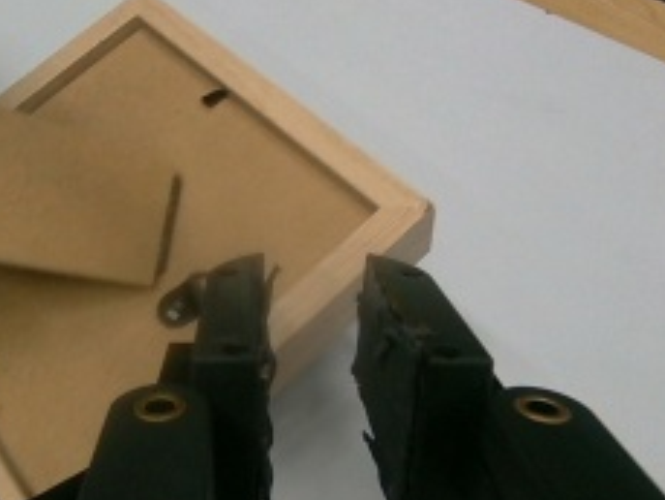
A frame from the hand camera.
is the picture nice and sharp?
no, it's rather soft and blurry, though the main shapes are still clear.
Estimate the camera's range to the spot at pixel [1, 181]. Answer in m.
~0.138 m
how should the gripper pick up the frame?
close the jaws gently on one side of its border and lift slowly, keeping it level so nothing slides off.
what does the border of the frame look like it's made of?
it looks like light-coloured wood.
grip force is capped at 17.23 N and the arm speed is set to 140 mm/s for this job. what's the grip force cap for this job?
the grip force is capped at 17.23 N.
